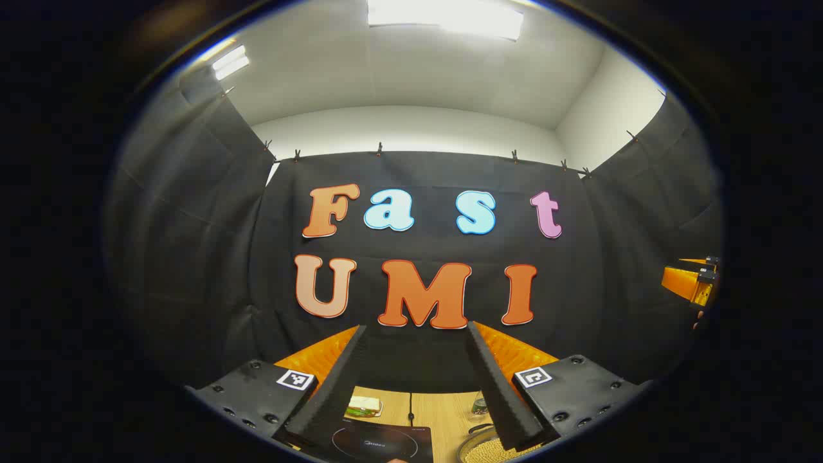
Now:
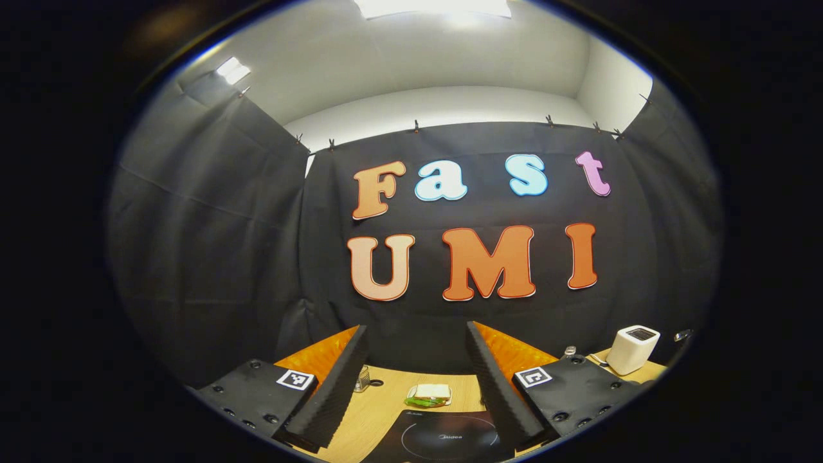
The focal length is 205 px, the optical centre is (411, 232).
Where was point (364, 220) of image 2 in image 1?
[313, 239]
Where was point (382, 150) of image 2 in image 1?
[342, 170]
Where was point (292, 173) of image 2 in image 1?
[254, 181]
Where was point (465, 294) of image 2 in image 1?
[399, 320]
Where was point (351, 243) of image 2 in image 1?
[298, 259]
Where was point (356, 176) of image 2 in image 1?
[312, 193]
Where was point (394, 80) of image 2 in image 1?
[377, 94]
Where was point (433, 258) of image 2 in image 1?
[371, 284]
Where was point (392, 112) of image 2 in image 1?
[366, 127]
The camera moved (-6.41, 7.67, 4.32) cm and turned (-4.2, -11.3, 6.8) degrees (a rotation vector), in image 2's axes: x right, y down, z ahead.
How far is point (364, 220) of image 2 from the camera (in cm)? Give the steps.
In image 1: (313, 239)
Lens distortion: too large to triangulate
Depth ≈ 96.0 cm
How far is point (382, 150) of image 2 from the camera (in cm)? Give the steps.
In image 1: (342, 170)
Lens distortion: too large to triangulate
Depth ≈ 105.3 cm
